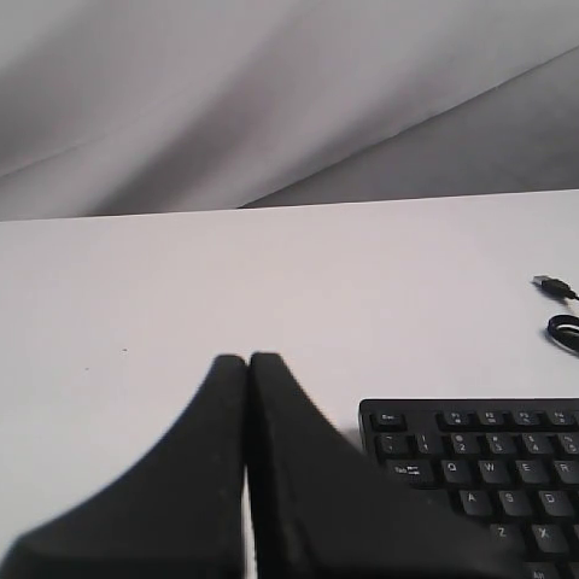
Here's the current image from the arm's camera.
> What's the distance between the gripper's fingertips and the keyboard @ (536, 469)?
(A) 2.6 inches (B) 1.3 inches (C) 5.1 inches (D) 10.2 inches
(D)
